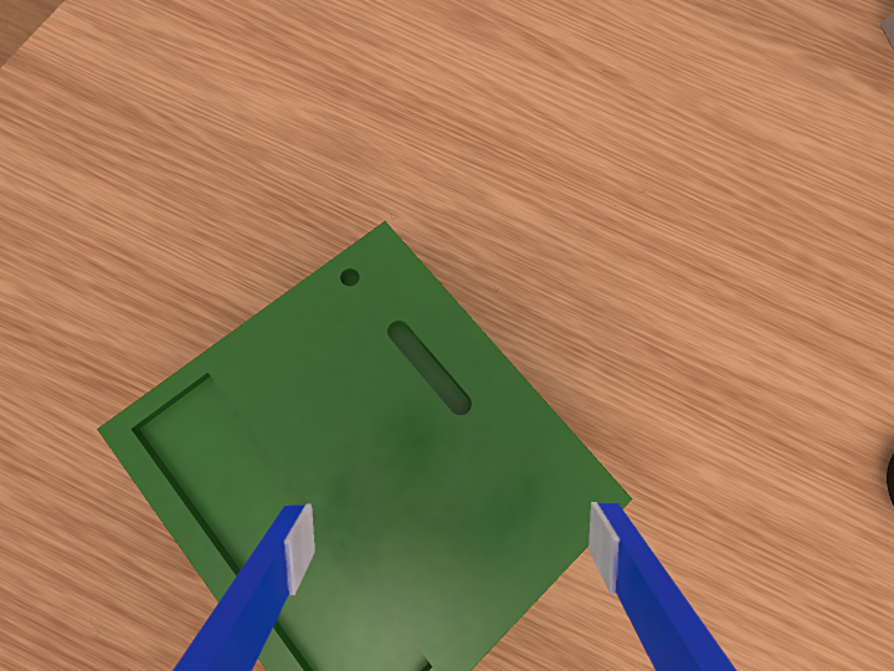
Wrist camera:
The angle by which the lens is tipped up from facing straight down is 14 degrees.
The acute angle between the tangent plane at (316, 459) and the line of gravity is 90 degrees.
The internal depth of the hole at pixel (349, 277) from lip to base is 0.6cm.
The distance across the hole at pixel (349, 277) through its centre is 0.7cm.
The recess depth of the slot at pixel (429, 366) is 0.6cm.
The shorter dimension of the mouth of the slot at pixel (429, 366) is 0.8cm.
